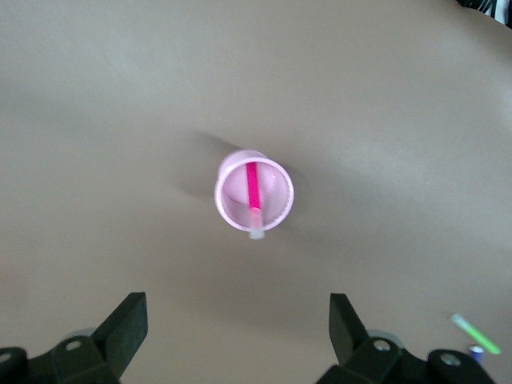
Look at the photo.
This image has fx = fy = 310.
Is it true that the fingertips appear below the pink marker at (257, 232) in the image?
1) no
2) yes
2
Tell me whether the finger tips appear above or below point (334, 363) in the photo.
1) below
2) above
2
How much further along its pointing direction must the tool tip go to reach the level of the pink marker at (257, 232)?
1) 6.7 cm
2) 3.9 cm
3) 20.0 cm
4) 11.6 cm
3
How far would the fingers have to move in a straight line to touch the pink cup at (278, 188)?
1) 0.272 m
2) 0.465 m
1
